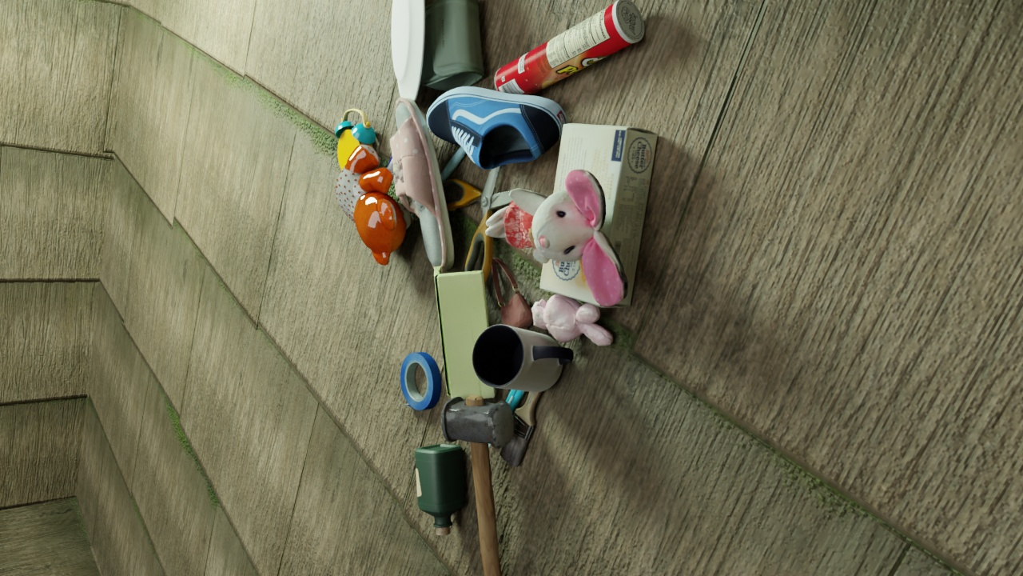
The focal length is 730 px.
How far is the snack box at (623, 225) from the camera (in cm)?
88.1
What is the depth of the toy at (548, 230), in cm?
83.8
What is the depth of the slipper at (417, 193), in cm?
111.8
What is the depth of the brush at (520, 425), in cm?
101.1
